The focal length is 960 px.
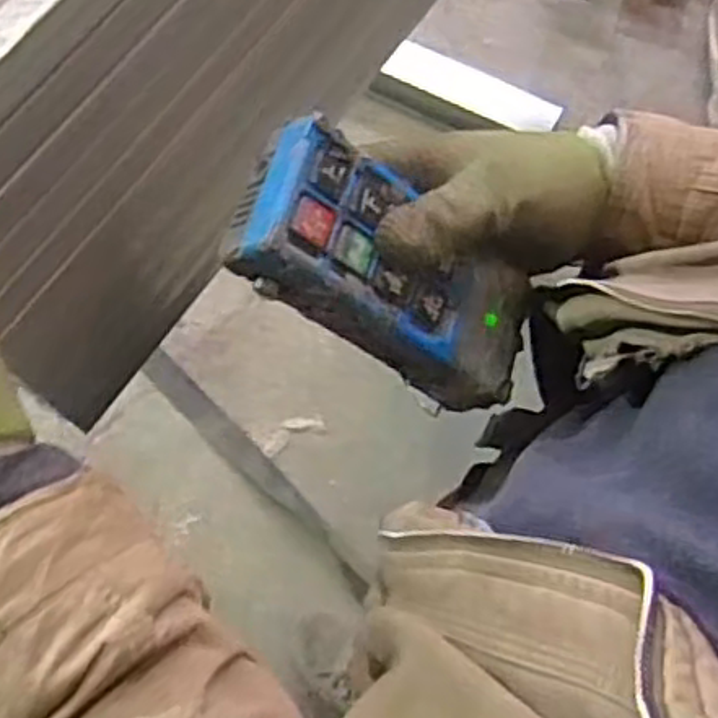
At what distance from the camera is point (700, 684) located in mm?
206

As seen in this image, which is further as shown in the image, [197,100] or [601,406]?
[197,100]

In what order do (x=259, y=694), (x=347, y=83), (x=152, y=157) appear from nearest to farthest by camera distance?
1. (x=259, y=694)
2. (x=152, y=157)
3. (x=347, y=83)

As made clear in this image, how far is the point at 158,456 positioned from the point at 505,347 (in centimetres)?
117.4

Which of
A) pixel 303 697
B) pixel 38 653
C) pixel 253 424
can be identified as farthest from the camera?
pixel 253 424

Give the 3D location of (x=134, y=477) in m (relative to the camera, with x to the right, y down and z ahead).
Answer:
(-0.361, 0.189, 1.585)

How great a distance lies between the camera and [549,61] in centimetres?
180.8

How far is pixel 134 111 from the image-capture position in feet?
1.59

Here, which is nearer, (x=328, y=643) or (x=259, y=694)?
(x=259, y=694)

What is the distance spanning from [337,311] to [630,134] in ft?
0.59

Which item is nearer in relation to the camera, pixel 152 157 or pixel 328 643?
pixel 152 157

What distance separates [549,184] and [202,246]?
24.4 centimetres

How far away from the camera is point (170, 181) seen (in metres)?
0.55

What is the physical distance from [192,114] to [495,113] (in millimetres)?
1270

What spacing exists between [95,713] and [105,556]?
0.189 feet

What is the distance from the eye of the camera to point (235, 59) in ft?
1.80

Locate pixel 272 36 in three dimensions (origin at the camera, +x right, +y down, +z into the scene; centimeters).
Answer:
(-5.3, -19.8, 57.6)

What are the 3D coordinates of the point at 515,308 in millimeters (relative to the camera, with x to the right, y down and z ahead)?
(79, -26, 486)

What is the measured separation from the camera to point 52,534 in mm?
378

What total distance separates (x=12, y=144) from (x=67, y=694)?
229 millimetres

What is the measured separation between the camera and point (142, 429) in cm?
158.0

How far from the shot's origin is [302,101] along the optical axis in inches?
25.04

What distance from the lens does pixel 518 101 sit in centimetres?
171.1
